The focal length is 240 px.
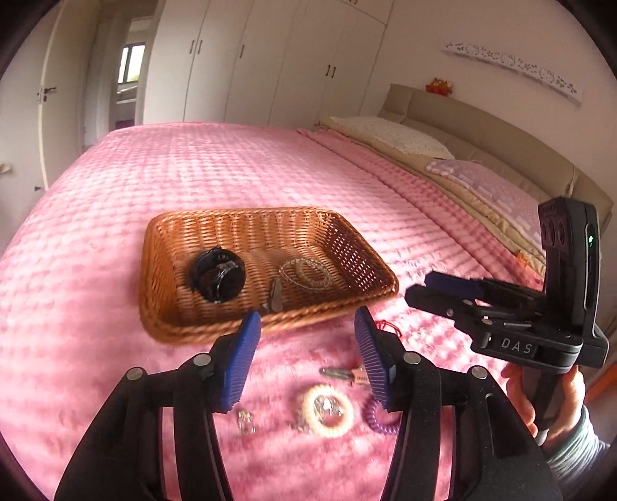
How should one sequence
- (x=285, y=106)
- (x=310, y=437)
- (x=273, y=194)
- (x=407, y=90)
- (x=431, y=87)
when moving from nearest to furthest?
(x=310, y=437) → (x=273, y=194) → (x=431, y=87) → (x=407, y=90) → (x=285, y=106)

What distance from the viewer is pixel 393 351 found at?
85mm

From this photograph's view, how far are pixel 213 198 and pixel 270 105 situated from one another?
71.95 inches

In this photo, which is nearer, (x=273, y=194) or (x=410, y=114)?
(x=273, y=194)

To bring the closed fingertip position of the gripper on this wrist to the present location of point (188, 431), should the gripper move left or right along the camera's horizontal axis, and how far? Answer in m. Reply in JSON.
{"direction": "left", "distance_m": 0.033}

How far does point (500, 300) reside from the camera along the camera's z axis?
15.8 centimetres

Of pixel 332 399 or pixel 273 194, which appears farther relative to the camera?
pixel 273 194

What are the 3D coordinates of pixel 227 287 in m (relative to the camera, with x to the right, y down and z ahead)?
(-0.085, 0.034, 0.238)

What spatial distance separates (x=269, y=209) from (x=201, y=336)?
22.5 centimetres

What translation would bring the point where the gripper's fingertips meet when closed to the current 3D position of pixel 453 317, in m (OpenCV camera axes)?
(0.098, 0.007, 0.005)

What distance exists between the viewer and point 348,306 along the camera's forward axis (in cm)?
23.5

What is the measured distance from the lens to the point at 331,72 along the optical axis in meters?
1.77

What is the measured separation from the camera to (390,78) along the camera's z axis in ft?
5.67

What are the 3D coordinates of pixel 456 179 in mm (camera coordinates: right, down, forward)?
(604, -312, 800)

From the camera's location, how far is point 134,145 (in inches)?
24.79

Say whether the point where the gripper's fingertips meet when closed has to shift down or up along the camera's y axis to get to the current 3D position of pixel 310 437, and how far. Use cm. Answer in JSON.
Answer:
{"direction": "down", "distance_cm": 13.0}

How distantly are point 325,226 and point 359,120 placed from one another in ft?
4.23

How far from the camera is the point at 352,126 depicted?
4.264 feet

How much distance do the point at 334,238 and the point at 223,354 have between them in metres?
0.31

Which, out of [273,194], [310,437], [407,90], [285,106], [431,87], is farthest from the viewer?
[285,106]

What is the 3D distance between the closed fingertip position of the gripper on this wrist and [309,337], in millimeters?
143

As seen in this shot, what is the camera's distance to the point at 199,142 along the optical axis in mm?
734

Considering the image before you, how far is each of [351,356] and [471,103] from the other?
190.7cm

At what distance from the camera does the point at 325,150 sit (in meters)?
1.05

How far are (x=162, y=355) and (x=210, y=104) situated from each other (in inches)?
79.63

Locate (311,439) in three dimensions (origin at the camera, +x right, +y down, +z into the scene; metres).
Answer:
(0.002, 0.167, 0.167)

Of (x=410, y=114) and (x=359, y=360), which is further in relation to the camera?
(x=410, y=114)
